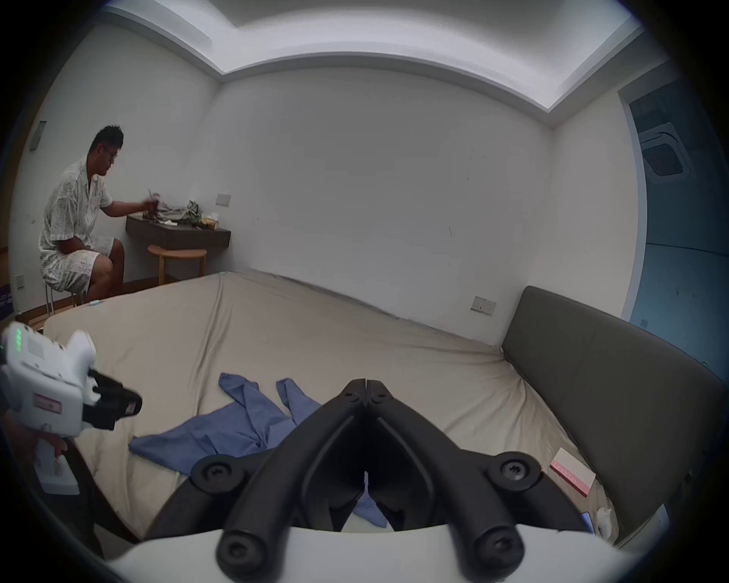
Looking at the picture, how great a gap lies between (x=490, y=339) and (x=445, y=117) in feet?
5.380

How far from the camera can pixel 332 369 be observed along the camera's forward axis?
2.255ft

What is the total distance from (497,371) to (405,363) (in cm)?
57.2

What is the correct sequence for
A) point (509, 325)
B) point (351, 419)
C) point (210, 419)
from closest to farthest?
point (351, 419), point (210, 419), point (509, 325)

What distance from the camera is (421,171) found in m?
1.250

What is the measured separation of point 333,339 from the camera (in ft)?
2.928

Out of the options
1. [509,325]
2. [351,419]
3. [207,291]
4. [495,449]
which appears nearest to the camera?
[351,419]

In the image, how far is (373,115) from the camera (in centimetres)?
120.6

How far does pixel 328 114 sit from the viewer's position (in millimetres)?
1243

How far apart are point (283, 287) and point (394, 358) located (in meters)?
0.862

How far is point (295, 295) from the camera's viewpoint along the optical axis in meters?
1.254

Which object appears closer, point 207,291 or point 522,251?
point 207,291

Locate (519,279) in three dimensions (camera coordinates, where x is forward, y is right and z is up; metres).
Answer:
(1.274, 1.102, 0.090)

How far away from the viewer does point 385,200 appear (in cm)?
132.6

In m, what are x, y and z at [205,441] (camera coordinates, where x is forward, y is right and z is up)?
(0.278, -0.308, -0.291)

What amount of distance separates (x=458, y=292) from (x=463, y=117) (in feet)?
4.238

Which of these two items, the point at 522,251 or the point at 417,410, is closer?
the point at 417,410

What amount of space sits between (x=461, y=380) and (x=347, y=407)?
91.1 cm

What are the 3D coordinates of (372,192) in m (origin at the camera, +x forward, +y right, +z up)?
(1.328, 0.056, 0.659)

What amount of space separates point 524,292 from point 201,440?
173.2 centimetres

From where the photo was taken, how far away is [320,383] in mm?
603

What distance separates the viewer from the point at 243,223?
1508 mm

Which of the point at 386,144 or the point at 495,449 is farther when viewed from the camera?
the point at 386,144
